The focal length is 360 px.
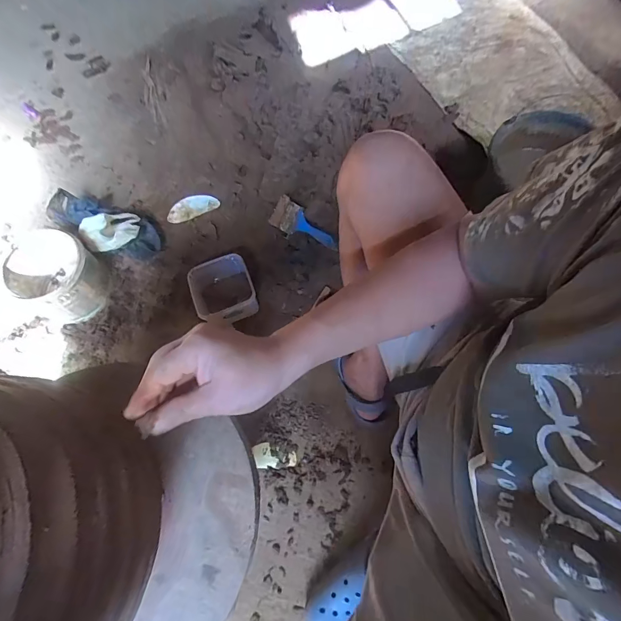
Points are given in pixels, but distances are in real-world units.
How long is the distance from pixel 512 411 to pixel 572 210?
0.15 metres

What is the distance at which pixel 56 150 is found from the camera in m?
1.02

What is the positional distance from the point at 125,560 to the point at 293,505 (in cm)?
45.6

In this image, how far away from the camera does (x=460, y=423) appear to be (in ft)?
1.11

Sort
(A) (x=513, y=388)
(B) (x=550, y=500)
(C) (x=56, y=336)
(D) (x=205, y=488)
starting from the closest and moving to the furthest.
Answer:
(B) (x=550, y=500), (A) (x=513, y=388), (D) (x=205, y=488), (C) (x=56, y=336)

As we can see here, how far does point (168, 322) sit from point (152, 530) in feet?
1.85

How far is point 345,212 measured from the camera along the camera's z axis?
1.726ft

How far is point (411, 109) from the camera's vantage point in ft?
3.17

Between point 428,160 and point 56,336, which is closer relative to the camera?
point 428,160

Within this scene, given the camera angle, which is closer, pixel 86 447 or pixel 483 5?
pixel 86 447

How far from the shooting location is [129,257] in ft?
2.89

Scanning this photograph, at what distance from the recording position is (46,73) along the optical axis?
1.13 meters

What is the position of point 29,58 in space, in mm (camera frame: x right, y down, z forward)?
(-878, -787, 1112)

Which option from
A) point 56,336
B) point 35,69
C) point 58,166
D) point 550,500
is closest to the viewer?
point 550,500

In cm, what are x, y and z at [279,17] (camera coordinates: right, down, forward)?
(-8.2, -77.1, 93.6)

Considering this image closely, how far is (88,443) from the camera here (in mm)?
291

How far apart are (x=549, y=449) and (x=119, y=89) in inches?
53.95

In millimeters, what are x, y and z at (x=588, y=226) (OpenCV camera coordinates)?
(172, -52, 221)

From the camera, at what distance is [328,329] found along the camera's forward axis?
345mm

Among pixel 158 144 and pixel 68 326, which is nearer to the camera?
pixel 68 326

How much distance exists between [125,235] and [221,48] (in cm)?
63.3

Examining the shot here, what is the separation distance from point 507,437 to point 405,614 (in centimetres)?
23.2

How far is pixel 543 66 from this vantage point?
105.0cm
